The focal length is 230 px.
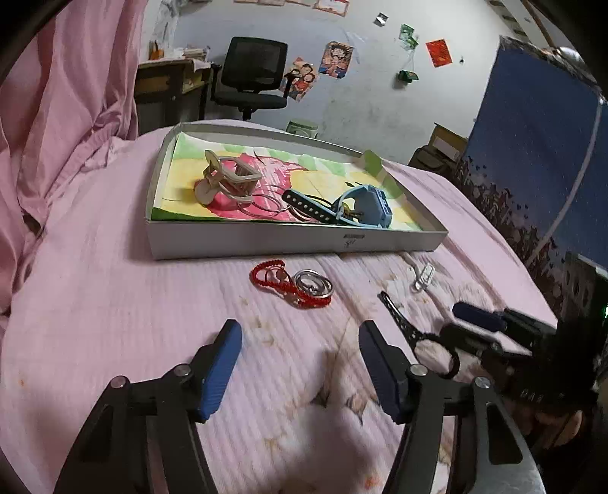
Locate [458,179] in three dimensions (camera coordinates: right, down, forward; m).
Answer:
(0.999, -0.538, 1.162)

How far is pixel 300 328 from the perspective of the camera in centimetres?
13.5

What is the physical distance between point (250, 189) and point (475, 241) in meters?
0.423

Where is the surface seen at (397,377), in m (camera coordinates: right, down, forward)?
(0.034, 0.040, 0.070)

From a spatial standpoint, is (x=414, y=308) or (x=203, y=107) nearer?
(x=414, y=308)

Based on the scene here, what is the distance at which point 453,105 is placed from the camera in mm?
1844

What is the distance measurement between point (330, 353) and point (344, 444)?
0.176 ft

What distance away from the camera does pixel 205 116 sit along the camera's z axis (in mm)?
1583

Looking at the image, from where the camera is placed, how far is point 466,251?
31.6cm

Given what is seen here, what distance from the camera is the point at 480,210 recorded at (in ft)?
3.308

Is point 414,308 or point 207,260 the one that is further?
point 414,308

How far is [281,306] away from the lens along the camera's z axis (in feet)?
0.477

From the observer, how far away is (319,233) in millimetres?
180

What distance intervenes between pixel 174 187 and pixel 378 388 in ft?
0.779

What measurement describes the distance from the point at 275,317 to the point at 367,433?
8.4 centimetres

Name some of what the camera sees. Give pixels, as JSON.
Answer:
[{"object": "red cord bracelet", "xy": [281, 283]}]

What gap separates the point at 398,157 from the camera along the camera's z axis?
2.334 meters
